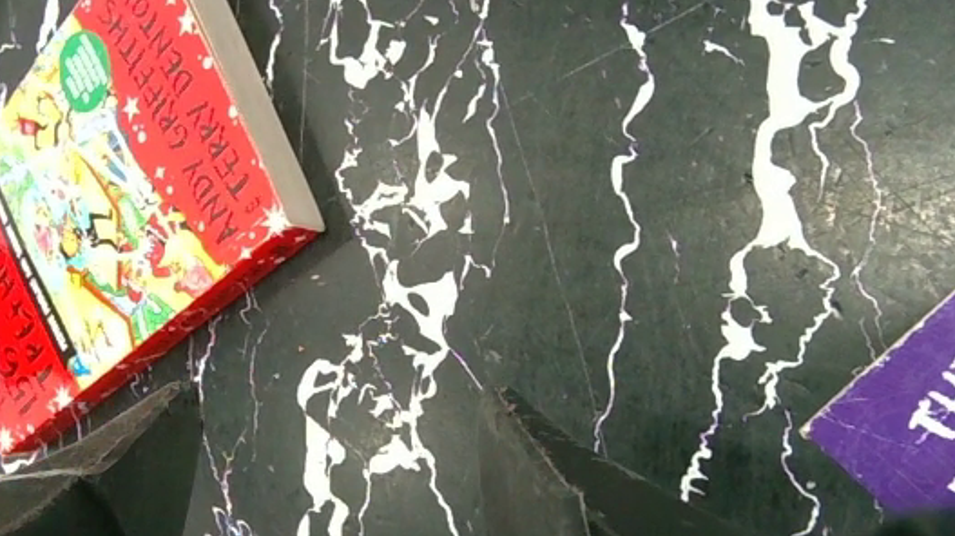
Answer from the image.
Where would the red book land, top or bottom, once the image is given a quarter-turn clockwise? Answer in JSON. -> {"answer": "top"}
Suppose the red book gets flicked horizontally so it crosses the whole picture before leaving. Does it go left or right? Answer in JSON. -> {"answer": "right"}
